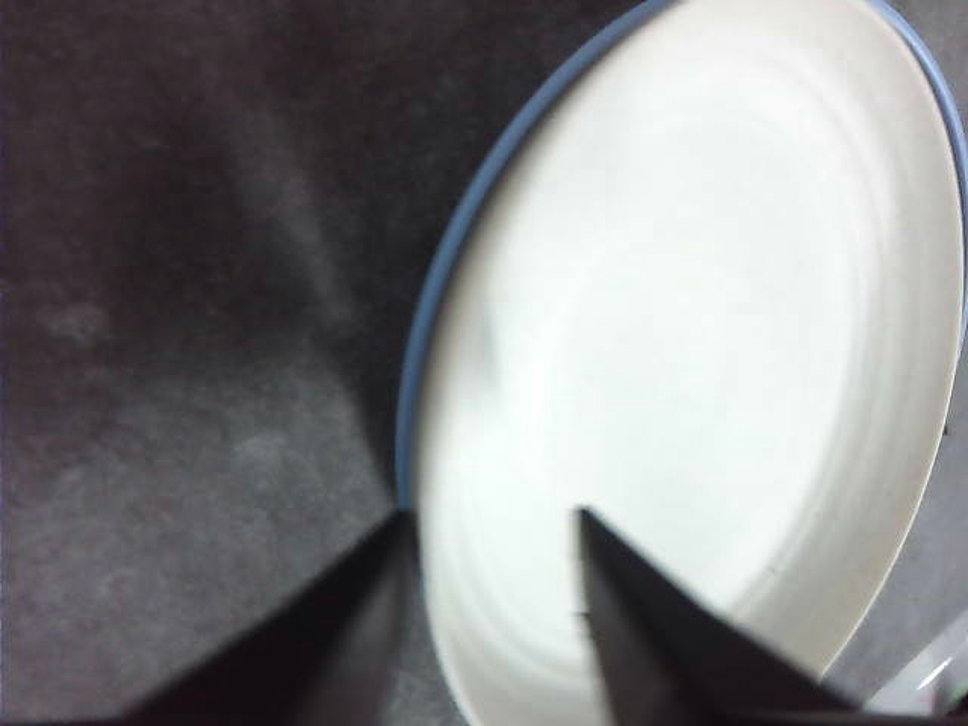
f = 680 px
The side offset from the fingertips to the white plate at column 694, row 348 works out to 5.2 centimeters to the right.
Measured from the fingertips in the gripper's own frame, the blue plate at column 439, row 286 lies 1.3 centimeters to the left, 3.5 centimeters up and 3.6 centimeters forward.
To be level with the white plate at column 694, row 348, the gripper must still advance 6.8 centimeters.
